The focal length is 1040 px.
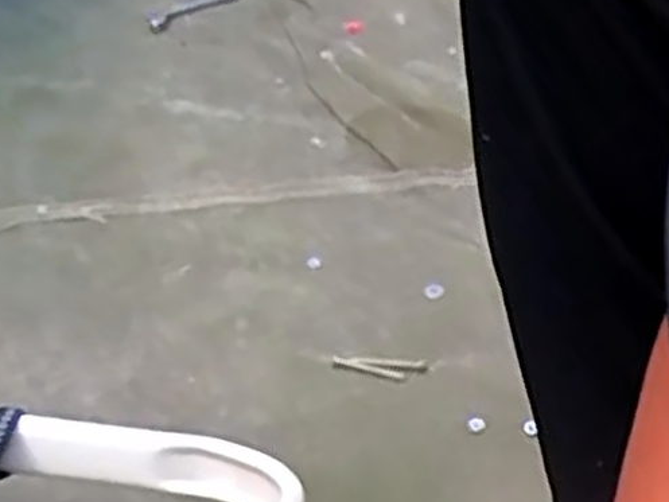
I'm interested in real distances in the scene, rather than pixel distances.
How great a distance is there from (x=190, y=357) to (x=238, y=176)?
0.207 meters

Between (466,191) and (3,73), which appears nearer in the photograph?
(466,191)

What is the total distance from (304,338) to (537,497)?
7.95 inches

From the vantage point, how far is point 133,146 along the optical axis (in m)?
0.925

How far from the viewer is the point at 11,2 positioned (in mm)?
1129

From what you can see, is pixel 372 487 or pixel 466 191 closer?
pixel 372 487

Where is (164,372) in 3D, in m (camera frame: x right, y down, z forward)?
(-0.111, 0.082, 0.736)

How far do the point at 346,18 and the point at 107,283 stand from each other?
452 millimetres

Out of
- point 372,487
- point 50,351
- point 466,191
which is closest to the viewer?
point 372,487

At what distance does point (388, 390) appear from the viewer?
706 mm

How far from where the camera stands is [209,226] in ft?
2.821

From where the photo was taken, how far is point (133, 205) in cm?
86.8

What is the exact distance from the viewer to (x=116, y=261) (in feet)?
2.726

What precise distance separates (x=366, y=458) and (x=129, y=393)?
17.1 cm

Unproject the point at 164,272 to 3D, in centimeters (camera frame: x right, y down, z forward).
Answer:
(-12.4, 1.6, 81.8)

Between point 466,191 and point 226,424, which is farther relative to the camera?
point 466,191

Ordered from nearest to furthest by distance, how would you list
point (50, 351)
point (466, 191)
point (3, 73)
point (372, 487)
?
point (372, 487)
point (50, 351)
point (466, 191)
point (3, 73)

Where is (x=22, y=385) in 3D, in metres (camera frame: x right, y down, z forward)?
(-0.198, 0.087, 0.725)

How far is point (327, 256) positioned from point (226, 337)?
10.5 cm

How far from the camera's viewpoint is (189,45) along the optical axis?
108.4cm

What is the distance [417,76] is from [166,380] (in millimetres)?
454

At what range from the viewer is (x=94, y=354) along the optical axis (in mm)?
747

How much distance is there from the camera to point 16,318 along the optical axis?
2.545ft
